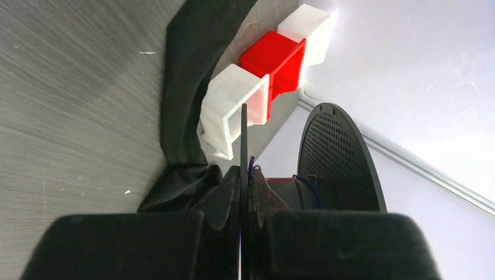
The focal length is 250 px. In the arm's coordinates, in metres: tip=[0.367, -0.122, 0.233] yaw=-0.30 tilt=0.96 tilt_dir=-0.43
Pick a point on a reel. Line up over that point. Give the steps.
Reel: at (339, 153)
Going straight down, the gripper lands at: (45, 44)
Error right in the picture ≈ 0.043 m
Error up in the picture ≈ 0.004 m
Picture right, in the arm's axes = (cos(yaw), sin(yaw)) = (cos(-0.30), sin(-0.30)) = (0.955, -0.296)
Picture up, in the arm's axes = (-sin(yaw), cos(yaw)) = (0.296, 0.955)
Move = error right × picture right + error up × picture up = 0.043 × (0.955, -0.296) + 0.004 × (0.296, 0.955) = (0.042, -0.009) m
Target = tip + move = (0.367, -0.122) + (0.042, -0.009) = (0.409, -0.131) m
Distance to move = √(0.042² + (-0.009)²) = 0.043 m
Lined up before moving (within 0.02 m)? 0.043 ≥ 0.02, so no
